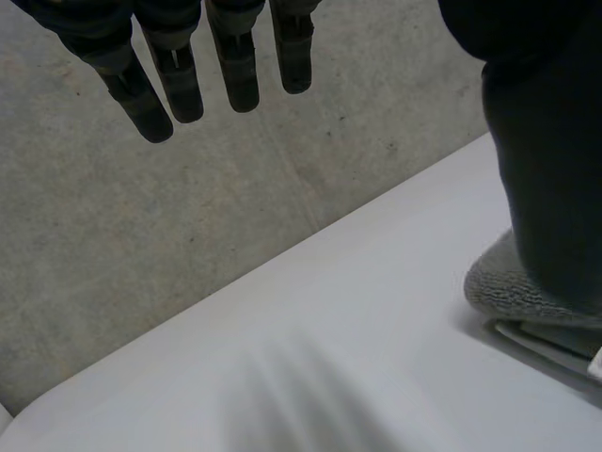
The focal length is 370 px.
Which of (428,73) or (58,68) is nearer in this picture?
(58,68)

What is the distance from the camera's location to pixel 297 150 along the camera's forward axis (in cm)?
66.9

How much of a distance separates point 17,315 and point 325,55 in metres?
0.658

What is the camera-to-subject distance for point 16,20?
505 mm

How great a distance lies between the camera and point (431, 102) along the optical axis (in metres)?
0.752

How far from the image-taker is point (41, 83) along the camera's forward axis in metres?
0.524

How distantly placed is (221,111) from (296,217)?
0.224m

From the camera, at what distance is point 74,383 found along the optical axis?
1.813 feet

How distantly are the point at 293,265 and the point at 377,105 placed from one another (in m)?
0.355

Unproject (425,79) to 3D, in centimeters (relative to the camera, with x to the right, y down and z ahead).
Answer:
(25.0, -30.2, 74.1)

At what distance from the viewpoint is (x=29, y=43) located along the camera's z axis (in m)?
0.513

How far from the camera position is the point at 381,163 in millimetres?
730

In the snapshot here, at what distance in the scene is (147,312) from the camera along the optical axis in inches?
24.11

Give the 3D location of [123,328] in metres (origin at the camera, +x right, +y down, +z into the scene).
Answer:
(-0.293, 0.163, 0.603)

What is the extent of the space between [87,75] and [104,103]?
0.043 metres

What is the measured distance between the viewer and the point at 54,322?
0.568m

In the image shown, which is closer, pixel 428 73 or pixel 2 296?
pixel 2 296

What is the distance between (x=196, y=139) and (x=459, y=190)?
42.5 cm

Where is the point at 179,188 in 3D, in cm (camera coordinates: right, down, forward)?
(-20.2, -6.6, 60.7)

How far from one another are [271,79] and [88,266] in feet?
1.405
